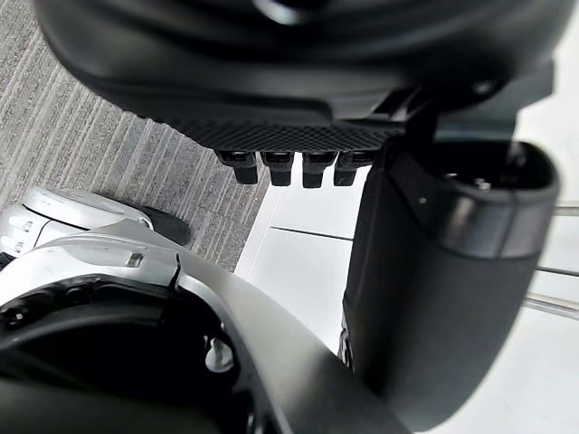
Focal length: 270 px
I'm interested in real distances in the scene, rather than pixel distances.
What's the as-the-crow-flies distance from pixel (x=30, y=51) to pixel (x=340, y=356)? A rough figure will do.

around 70 cm

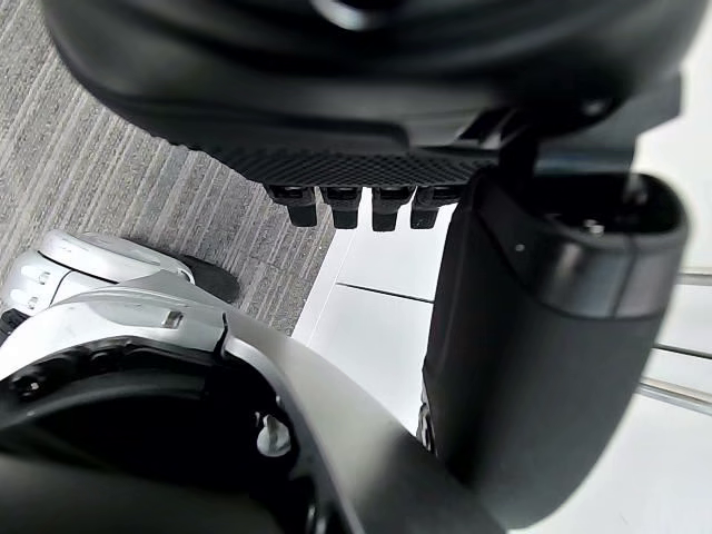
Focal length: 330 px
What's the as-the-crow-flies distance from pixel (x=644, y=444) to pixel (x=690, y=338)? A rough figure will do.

around 6 cm

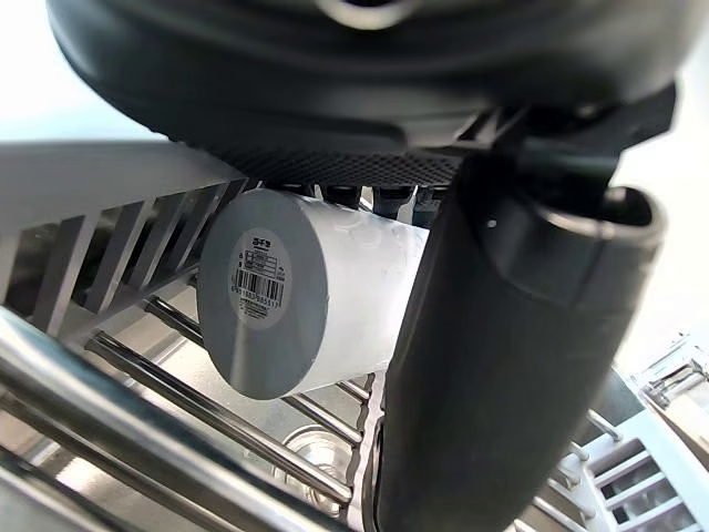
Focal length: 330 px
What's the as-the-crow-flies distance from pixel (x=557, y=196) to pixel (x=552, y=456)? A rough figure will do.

around 4 cm

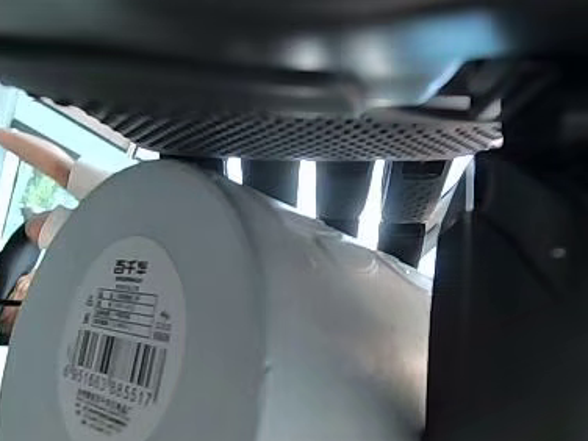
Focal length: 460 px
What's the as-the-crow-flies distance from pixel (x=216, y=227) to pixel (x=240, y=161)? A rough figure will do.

around 4 cm

